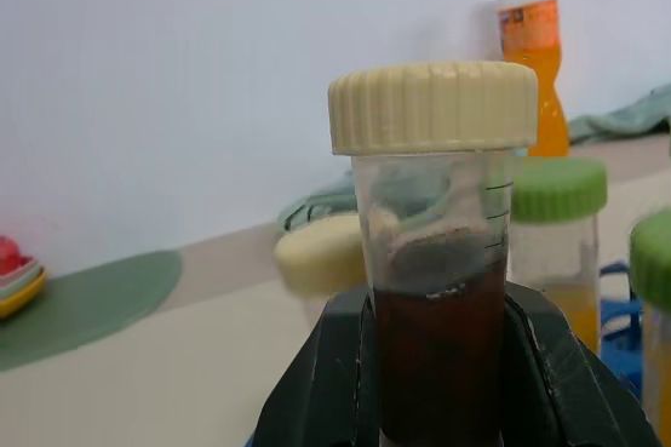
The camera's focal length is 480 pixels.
[request] Roughly how long would you say the cream cap at pixel (445,107) is, in centimetres?
[reply] 3.1 cm
[request] Where along the depth axis is the cream cap at pixel (445,107), counting from the camera, in centimetres?
[reply] 6.3 cm
[request] Do you know how wide the cream cap at pixel (445,107) is, in centimetres?
[reply] 1.1 cm
